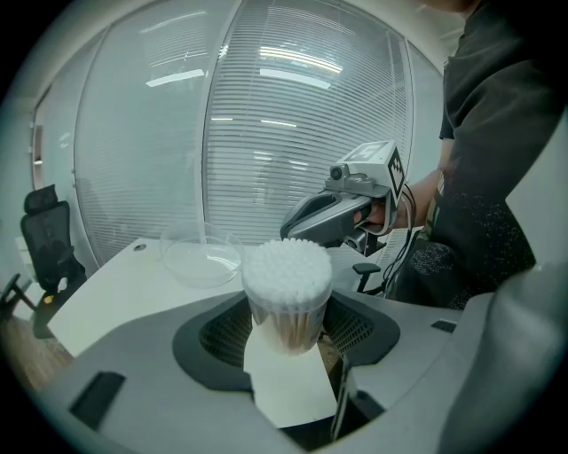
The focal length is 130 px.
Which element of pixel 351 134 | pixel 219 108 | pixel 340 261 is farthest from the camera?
pixel 340 261

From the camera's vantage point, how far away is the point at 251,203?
1.838ft

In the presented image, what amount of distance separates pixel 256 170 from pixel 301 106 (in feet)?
1.066

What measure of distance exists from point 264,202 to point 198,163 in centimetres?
31.4

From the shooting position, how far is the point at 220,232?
58.6cm

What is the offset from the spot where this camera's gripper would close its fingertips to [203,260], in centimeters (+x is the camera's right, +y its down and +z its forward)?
(-32.3, 7.6, 35.9)

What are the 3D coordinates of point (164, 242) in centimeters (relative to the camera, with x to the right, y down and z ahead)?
(-57.7, 7.4, 51.7)

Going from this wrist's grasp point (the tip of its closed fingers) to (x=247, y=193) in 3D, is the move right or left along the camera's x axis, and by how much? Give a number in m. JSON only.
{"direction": "left", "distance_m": 0.164}

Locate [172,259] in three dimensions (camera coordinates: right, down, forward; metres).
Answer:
(-0.440, 0.127, 0.431)

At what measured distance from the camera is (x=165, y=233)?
1.742ft

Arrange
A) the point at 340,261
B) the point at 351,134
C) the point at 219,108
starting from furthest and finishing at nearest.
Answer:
1. the point at 340,261
2. the point at 351,134
3. the point at 219,108

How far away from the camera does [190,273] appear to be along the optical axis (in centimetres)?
39.2

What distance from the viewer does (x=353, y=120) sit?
1.555 ft

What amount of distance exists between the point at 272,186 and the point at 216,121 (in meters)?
0.349

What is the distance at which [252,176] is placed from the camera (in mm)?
518

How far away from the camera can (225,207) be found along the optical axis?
0.547 meters

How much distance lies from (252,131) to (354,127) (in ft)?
1.492

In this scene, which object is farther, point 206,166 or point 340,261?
point 340,261

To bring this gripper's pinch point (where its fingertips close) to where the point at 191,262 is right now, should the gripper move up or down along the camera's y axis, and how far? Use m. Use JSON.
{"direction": "down", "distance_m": 0.082}

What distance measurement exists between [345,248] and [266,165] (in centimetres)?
62.0

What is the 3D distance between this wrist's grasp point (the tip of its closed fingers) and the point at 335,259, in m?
0.728

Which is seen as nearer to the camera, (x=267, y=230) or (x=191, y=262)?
(x=191, y=262)

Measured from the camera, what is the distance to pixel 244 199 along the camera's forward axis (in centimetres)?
54.8

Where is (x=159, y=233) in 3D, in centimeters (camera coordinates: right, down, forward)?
(-62.4, 3.2, 52.5)

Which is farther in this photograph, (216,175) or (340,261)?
(340,261)

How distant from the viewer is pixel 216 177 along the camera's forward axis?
0.494m

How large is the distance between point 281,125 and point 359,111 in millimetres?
388
